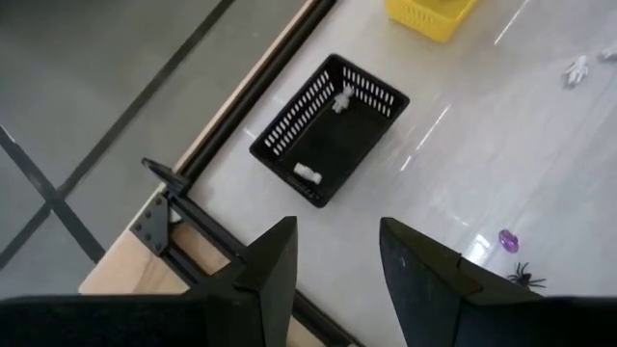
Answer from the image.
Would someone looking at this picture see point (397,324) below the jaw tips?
Yes.

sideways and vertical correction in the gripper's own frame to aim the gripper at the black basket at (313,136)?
To center the black basket at (313,136) on the tool axis, the gripper moves 0.8 centimetres to the left and 3.3 centimetres down.

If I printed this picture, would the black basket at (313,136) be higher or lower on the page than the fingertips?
The black basket at (313,136) is higher in the picture.

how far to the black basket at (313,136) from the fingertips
Measured from the fingertips, the black basket at (313,136) is 30.2 centimetres away.

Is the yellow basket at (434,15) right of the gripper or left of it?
With respect to the fingers, the yellow basket at (434,15) is located on the right.

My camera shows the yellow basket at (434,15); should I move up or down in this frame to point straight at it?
To be aimed dead at the yellow basket at (434,15), I should move in my camera view up.

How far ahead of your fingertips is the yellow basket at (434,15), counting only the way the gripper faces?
The remaining forward travel before the fingers are even with the yellow basket at (434,15) is 30.8 centimetres.

